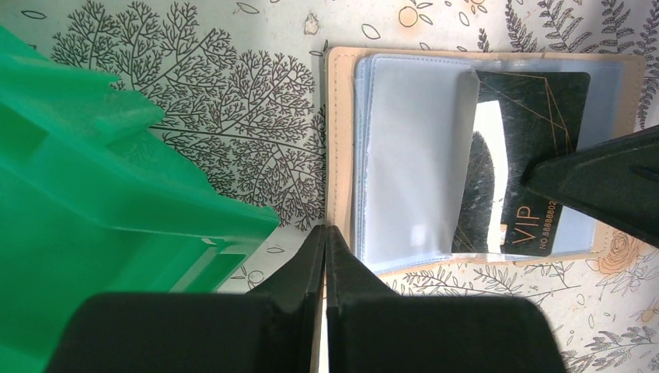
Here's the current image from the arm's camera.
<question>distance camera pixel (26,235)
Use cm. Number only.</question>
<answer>11.8</answer>
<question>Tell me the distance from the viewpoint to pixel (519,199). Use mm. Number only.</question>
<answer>164</answer>
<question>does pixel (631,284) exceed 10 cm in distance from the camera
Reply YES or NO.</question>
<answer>YES.</answer>
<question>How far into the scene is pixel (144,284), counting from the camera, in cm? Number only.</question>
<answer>13.3</answer>
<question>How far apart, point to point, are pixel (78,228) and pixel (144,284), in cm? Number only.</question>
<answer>3.2</answer>
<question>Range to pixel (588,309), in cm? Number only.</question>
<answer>22.0</answer>
